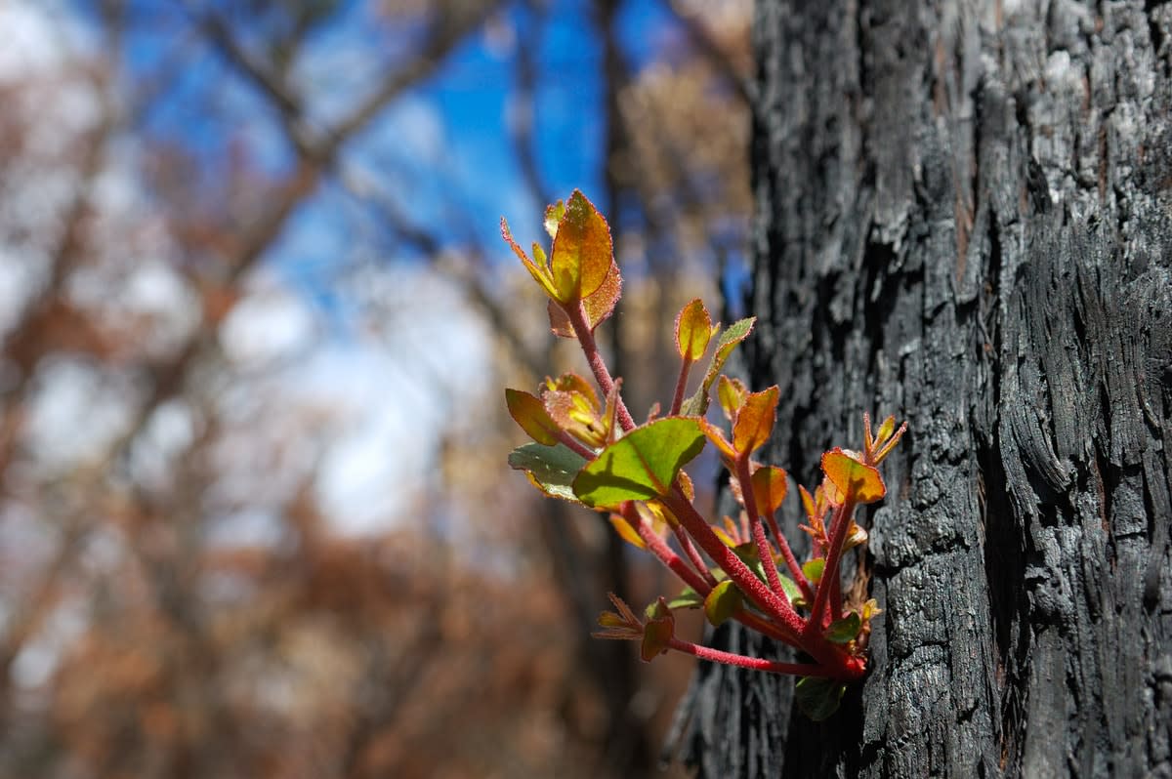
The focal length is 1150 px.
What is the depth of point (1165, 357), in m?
0.247
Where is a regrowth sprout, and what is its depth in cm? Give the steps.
Location: (664, 490)
Opposite edges: (500, 223), (848, 681)
Size in pixels = sqrt((848 - 500)**2 + (681 - 223)**2) = 575 px
True size ~ 12.6 cm
Depth = focal length * true size / size in pixels = 1150 * 12.6 / 575 = 25.2 cm
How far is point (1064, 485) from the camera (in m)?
0.250
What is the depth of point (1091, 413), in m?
0.254
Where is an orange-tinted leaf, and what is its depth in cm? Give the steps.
Location: (580, 251)
Opposite edges: (574, 303), (585, 195)
Size in pixels = sqrt((585 - 574)**2 + (303 - 195)**2) = 109 px
True size ~ 2.3 cm
Depth = focal length * true size / size in pixels = 1150 * 2.3 / 109 = 24.3 cm
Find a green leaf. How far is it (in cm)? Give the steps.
Location: (640, 463)
Opposite edges: (579, 498), (698, 429)
Size in pixels = sqrt((698 - 579)**2 + (498 - 429)**2) = 138 px
True size ~ 2.7 cm
Depth = focal length * true size / size in pixels = 1150 * 2.7 / 138 = 22.5 cm
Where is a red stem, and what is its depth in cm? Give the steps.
Location: (756, 661)
Opposite edges: (667, 644), (852, 677)
Size in pixels = sqrt((852 - 667)**2 + (677 - 644)**2) = 188 px
True size ~ 4.2 cm
Depth = focal length * true size / size in pixels = 1150 * 4.2 / 188 = 25.7 cm
